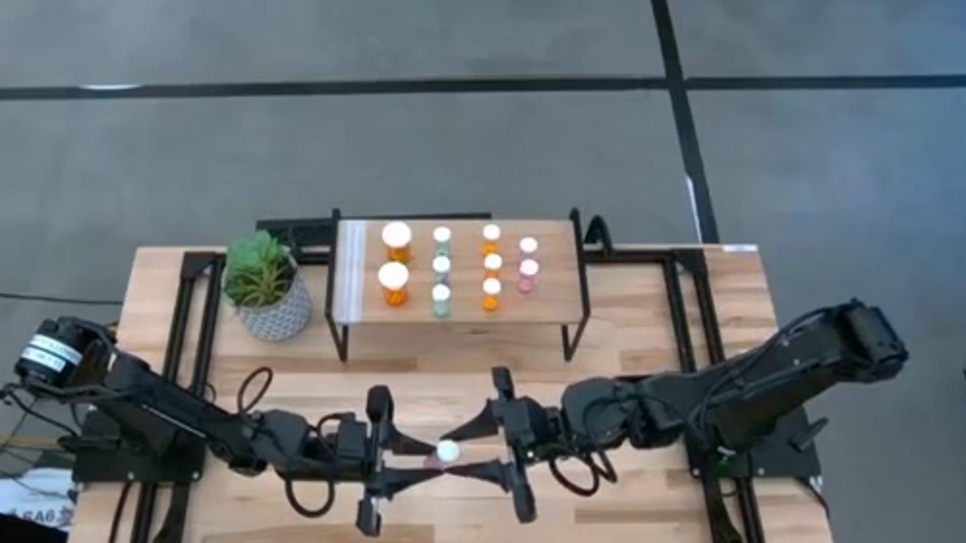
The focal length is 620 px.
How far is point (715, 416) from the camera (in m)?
0.920
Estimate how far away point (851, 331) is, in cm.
68.6
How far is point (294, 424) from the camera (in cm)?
70.7
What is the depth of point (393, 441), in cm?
76.9
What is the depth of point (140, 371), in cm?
68.3
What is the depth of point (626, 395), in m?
0.626
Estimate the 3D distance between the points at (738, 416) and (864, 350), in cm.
23.5
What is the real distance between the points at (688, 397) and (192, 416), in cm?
57.1
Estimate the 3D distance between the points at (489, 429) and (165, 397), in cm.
38.4
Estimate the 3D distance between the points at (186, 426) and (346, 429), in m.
0.190
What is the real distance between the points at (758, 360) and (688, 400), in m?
0.085
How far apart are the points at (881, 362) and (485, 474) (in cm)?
45.1
